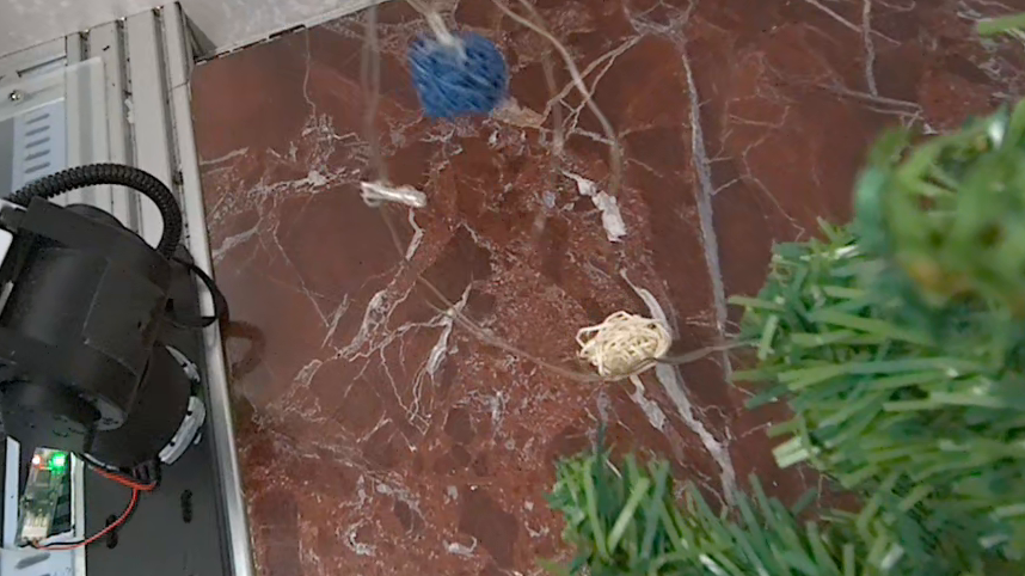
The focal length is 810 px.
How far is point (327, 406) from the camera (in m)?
0.43
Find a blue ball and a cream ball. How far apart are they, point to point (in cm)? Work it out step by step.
Blue ball: pixel (455, 77), depth: about 53.4 cm
Cream ball: pixel (623, 345), depth: about 42.6 cm
Difference in the image plane: about 17.1 cm
Depth difference = 53.4 - 42.6 = 10.8 cm
Total distance = sqrt(difference in the image plane^2 + depth difference^2) = sqrt(17.1^2 + 10.8^2) = 20.2 cm
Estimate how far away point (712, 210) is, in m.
0.46
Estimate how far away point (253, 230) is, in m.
0.50
